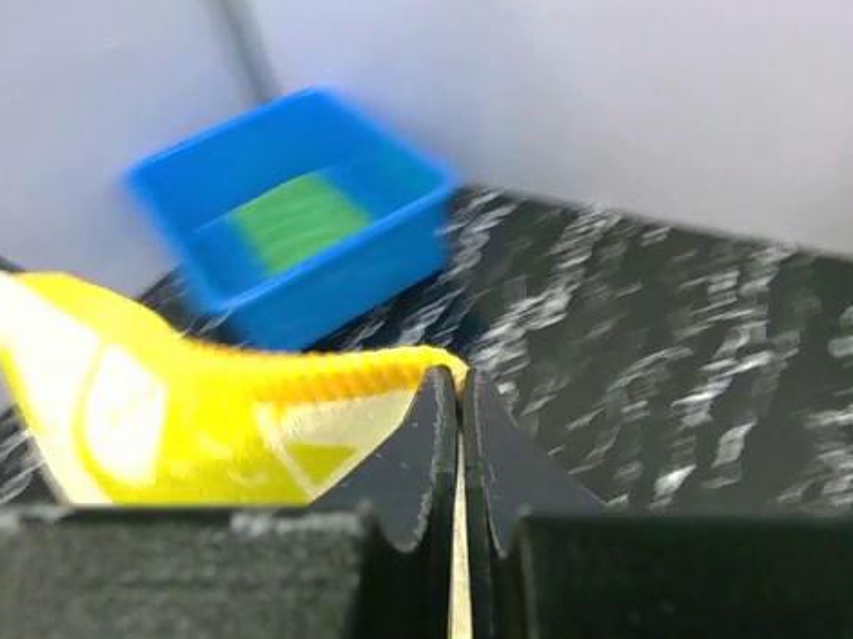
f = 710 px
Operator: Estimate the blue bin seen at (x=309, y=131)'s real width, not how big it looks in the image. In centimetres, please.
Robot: 29.7 cm
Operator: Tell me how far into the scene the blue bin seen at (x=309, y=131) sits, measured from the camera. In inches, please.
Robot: 40.8 in
